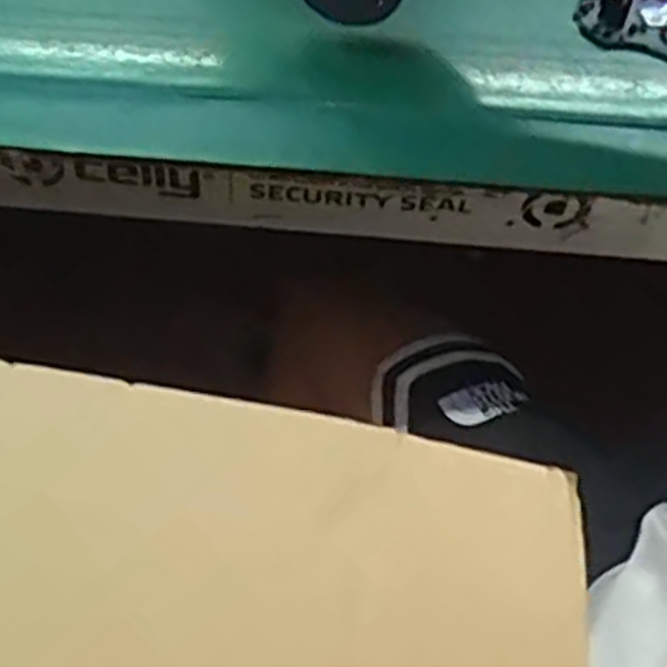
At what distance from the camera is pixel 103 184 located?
0.487 metres

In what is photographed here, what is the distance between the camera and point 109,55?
20.36 inches

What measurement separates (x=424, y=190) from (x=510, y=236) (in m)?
0.058

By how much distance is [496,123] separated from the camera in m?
0.514

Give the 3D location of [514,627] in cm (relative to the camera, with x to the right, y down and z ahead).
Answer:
(5.7, 9.4, 30.6)

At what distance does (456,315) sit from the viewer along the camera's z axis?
2.568 ft

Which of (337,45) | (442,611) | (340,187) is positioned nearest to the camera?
(442,611)

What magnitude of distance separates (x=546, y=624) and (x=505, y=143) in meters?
0.281

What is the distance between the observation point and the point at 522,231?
1.648 feet

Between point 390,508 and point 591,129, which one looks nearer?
point 390,508

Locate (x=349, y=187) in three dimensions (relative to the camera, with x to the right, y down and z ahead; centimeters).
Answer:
(0.8, -7.8, 47.9)

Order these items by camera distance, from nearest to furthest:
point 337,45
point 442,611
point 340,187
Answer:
1. point 442,611
2. point 340,187
3. point 337,45

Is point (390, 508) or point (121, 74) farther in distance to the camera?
point (121, 74)

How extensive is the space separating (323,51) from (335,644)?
1.180ft

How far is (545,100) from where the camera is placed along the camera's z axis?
1.716ft

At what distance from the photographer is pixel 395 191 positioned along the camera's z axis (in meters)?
0.484

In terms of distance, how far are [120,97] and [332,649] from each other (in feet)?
1.087

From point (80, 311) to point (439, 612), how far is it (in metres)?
0.569

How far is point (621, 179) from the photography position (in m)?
0.489

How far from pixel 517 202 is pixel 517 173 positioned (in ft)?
0.051

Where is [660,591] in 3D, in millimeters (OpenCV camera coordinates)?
(163, 129, 488)

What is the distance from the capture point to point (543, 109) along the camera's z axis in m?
0.519

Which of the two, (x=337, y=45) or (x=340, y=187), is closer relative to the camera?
(x=340, y=187)
